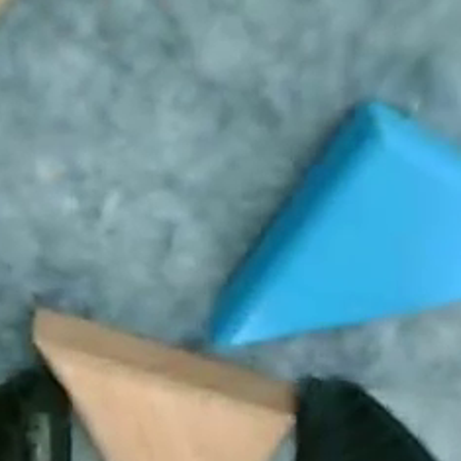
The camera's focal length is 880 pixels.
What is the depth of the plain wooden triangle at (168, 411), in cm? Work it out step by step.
True size ≈ 2.1 cm
Edges: (101, 453), (239, 367)
Apparent size = √((239 - 101)² + (453 - 367)²) = 163 px
Depth = focal length × true size / apparent size = 880 × 2.1 / 163 = 11.3 cm
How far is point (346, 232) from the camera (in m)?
0.095
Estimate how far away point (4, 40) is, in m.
0.096
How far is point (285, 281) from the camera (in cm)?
9.9
